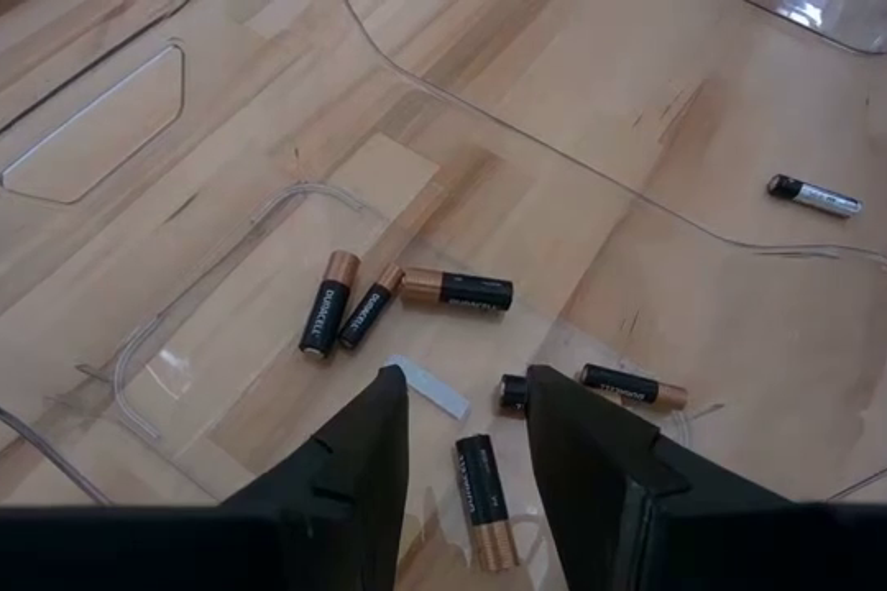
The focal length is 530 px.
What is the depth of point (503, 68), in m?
0.320
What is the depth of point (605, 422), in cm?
7.8
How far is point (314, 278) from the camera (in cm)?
25.4
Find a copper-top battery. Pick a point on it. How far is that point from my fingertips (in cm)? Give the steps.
Where the fingertips would meet: pixel (458, 393), depth ≈ 11.0 cm
Copper-top battery: pixel (480, 496), depth ≈ 20.6 cm
Forward = object depth − fingertip depth = 20.6 − 11.0 = 9.6 cm
Right of the fingertips ≈ 1.7 cm
Down from the fingertips ≈ 5.7 cm
Total distance = √(forward² + right² + down²) = √(9.6² + 1.7² + 5.7²) = 11.3 cm
